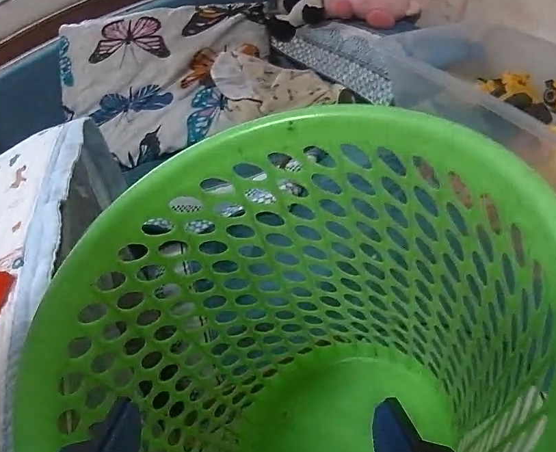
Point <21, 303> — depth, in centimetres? 24.3 cm
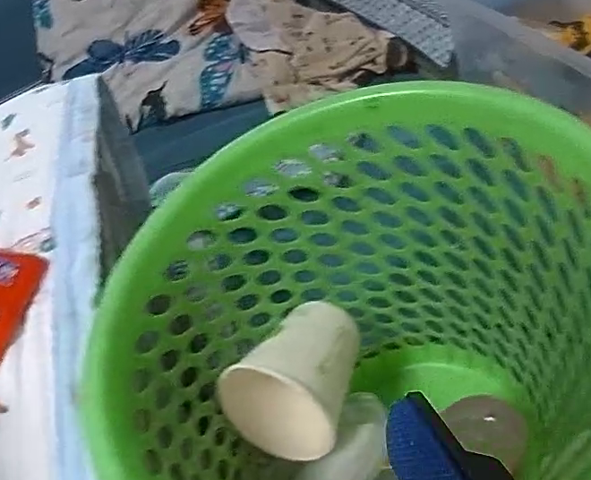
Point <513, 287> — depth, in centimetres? 34.3 cm
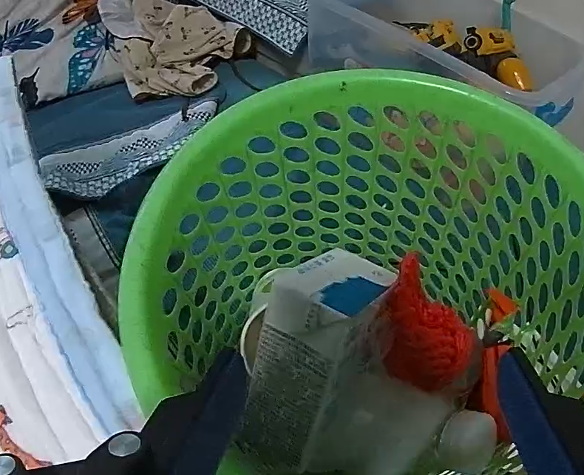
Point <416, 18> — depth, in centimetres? 83.0 cm
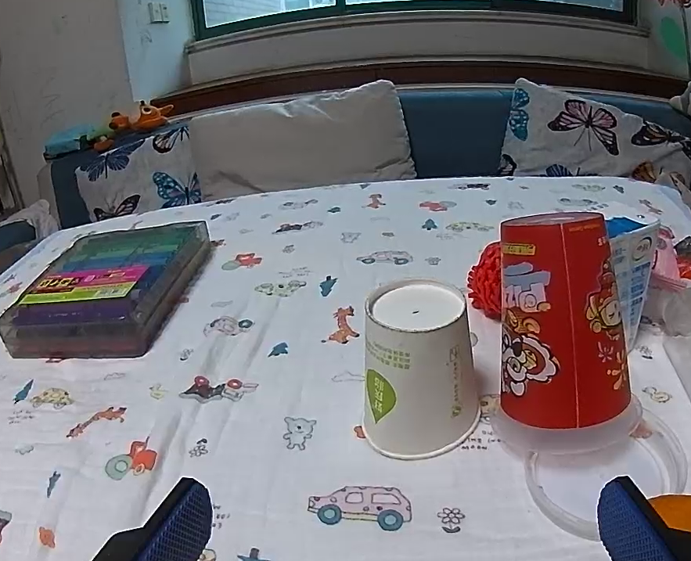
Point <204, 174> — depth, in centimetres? 129.6 cm
